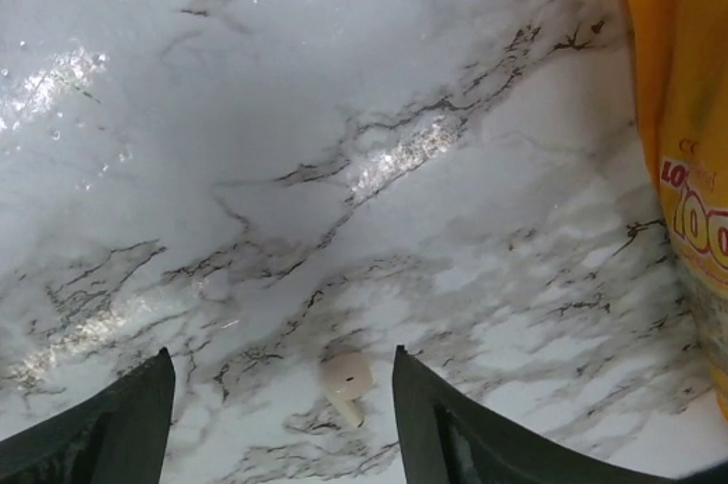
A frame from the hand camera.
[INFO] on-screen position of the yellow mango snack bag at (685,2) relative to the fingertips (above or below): Above
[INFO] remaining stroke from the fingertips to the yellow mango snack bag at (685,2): 5.9 centimeters
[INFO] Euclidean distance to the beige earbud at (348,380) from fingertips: 4.7 centimeters
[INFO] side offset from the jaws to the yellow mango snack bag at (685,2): Right by 10.0 centimeters
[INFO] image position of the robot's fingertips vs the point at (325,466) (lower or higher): Higher
